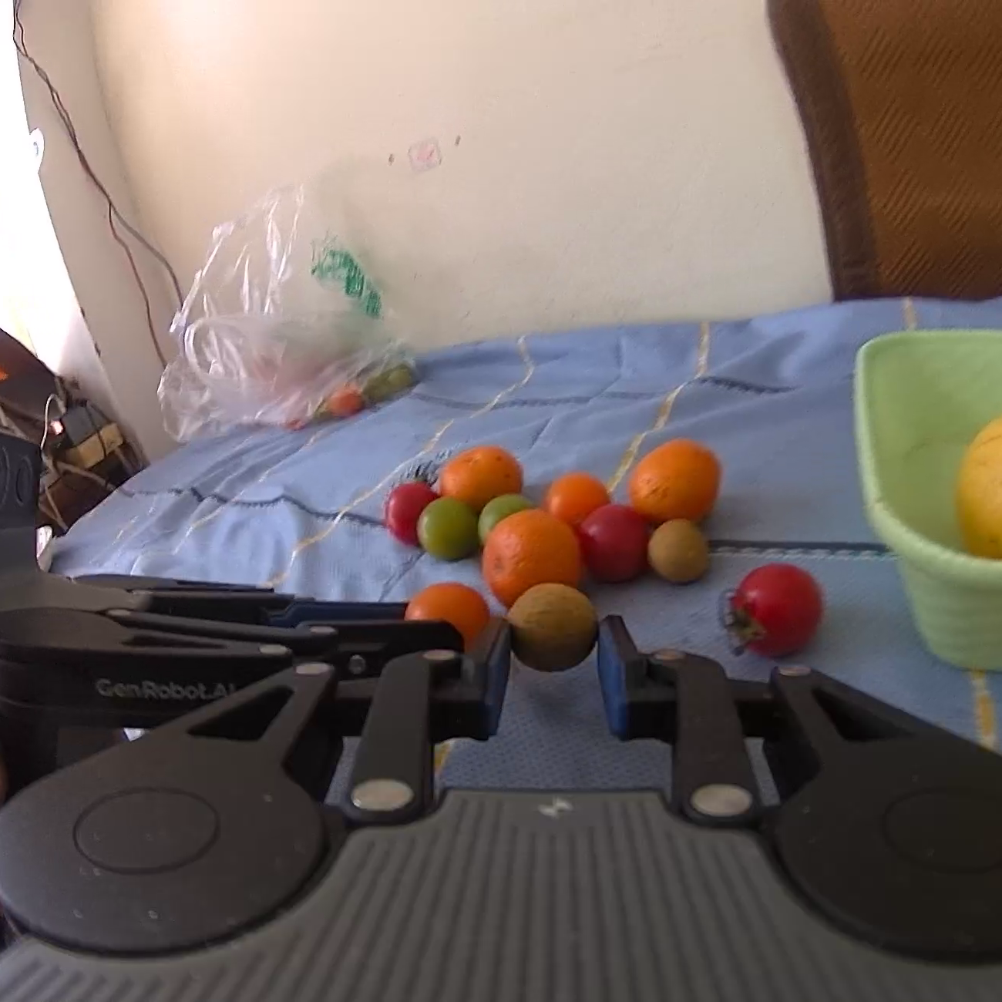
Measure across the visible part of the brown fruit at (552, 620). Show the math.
Real span ≈ 2.3 cm
Opposite edges: (543, 583), (565, 670)
Span in pixels = √((565 - 543)² + (670 - 583)²) = 90 px
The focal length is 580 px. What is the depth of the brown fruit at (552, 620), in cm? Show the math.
Distance = focal length · real span / span in pixels = 580 · 2.3 / 90 = 14.8 cm
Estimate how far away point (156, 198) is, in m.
0.61
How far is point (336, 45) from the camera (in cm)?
39.6
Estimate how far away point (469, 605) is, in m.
0.19
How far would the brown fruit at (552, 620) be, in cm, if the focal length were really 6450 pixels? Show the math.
Distance = focal length · real span / span in pixels = 6450 · 2.3 / 90 = 164.8 cm
